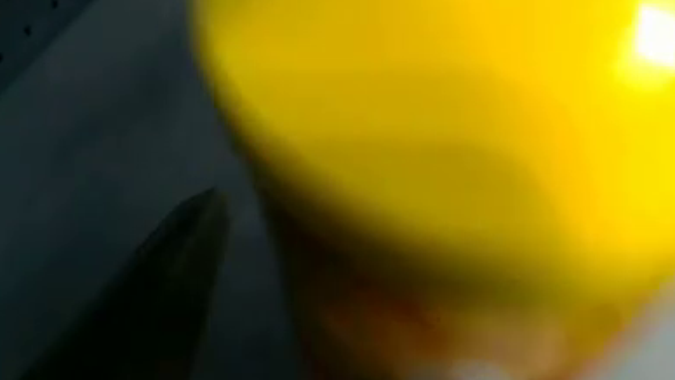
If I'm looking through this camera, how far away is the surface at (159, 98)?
337 mm.
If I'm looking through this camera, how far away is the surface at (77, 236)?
282 mm.
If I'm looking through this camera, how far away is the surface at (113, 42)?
369 mm.
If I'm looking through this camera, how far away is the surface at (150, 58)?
359 mm.
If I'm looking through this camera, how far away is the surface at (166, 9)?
387 mm.
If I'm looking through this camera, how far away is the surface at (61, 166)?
309 mm.
